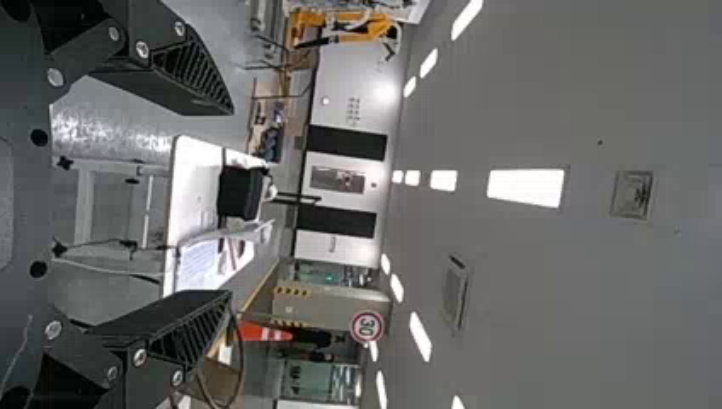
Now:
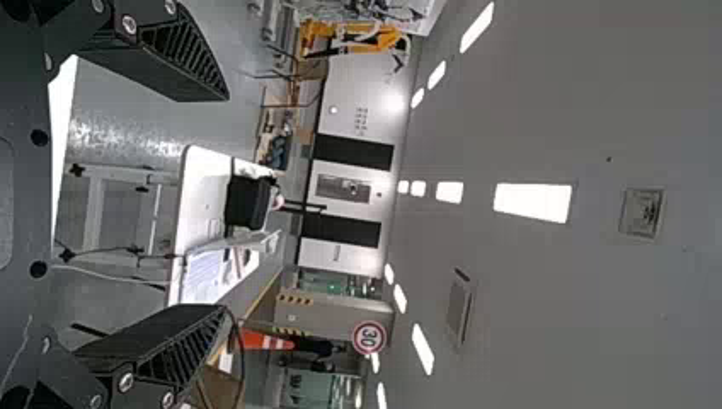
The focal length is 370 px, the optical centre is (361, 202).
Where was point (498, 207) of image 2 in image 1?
[491, 193]
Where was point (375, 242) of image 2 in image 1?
[371, 233]
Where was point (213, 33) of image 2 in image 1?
[205, 26]
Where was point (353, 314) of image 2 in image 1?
[350, 304]
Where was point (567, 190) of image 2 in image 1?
[560, 174]
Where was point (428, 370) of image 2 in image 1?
[426, 357]
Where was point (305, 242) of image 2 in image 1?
[301, 235]
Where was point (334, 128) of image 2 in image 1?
[326, 119]
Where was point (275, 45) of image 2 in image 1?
[264, 35]
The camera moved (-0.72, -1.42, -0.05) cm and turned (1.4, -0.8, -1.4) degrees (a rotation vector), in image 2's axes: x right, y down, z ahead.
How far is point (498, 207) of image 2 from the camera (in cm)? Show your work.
Same point in image 1: (491, 193)
Lens distortion: small
With the camera's turn undone = (491, 193) rotated by (-1.4, 0.8, 1.4) degrees = (497, 205)
Disparity in y = 205 - 207 = -2 px, too small to triangulate
Estimated depth: about 362.2 cm
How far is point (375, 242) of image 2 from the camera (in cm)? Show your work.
Same point in image 1: (371, 233)
Lens distortion: small
With the camera's turn undone = (371, 233) rotated by (-1.4, 0.8, 1.4) degrees = (375, 242)
Disparity in x = 375 - 375 = 0 px, too small to triangulate
Estimated depth: about 867.0 cm
